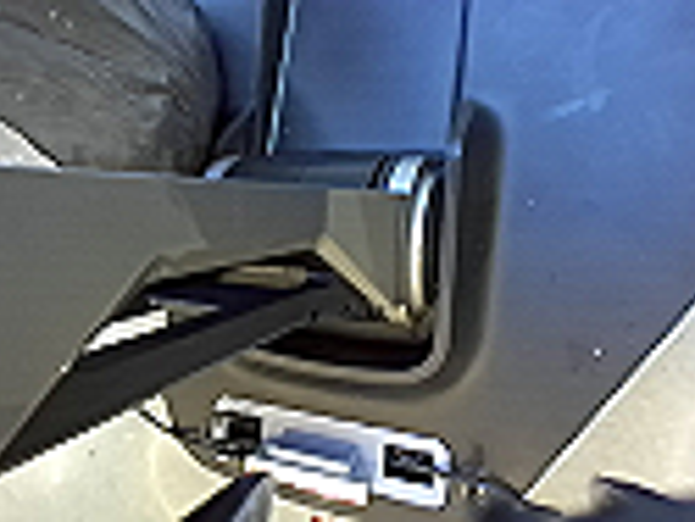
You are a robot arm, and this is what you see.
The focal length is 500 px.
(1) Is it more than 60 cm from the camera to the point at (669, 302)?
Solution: No.
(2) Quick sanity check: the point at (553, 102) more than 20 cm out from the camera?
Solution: Yes.
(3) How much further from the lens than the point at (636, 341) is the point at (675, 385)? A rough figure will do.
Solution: 25 cm.
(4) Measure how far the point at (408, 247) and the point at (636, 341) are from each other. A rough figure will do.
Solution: 17 cm.
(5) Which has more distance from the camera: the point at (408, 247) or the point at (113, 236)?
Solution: The point at (408, 247).
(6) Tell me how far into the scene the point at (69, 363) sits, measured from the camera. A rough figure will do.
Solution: 13 cm.
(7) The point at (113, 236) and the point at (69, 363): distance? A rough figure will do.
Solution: 4 cm.
